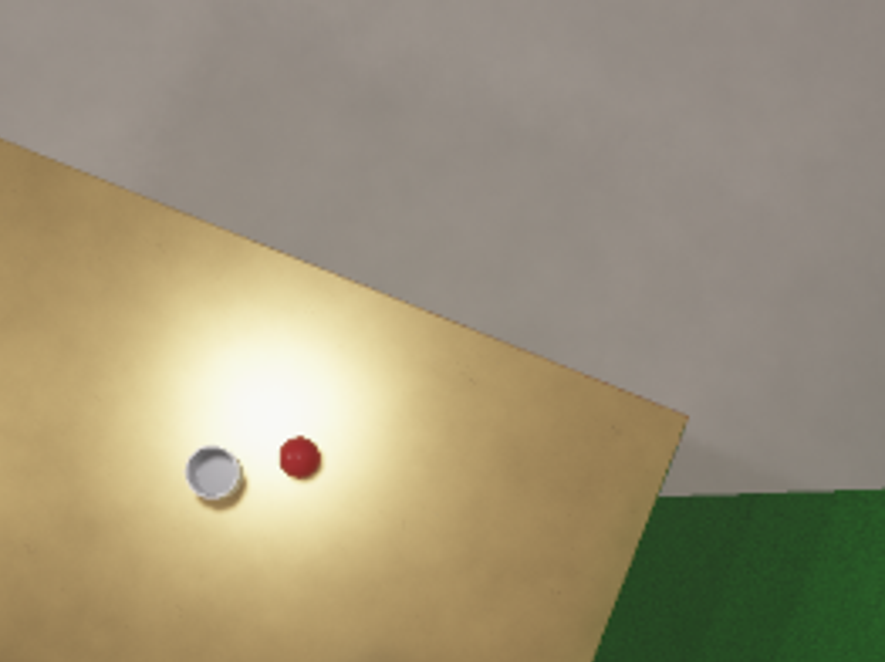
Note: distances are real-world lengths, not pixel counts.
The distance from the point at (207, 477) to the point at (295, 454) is 89mm.
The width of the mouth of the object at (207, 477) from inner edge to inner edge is 42mm.
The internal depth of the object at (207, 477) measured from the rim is 52mm.
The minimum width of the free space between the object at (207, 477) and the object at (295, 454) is 33mm.
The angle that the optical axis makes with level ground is 80 deg.
